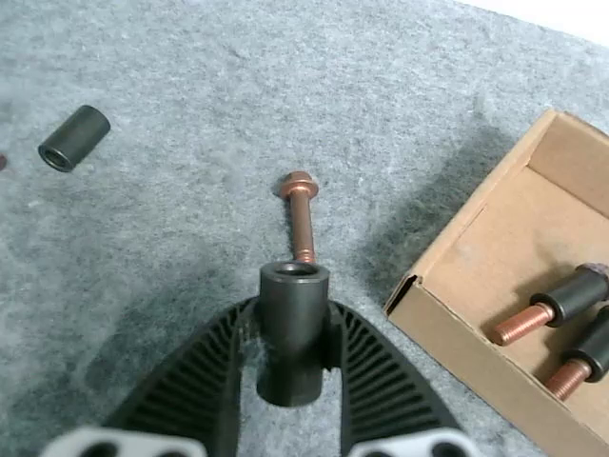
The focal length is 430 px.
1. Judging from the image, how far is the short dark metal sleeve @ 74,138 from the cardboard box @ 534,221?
~244 millimeters
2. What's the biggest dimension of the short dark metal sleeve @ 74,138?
~36 millimeters
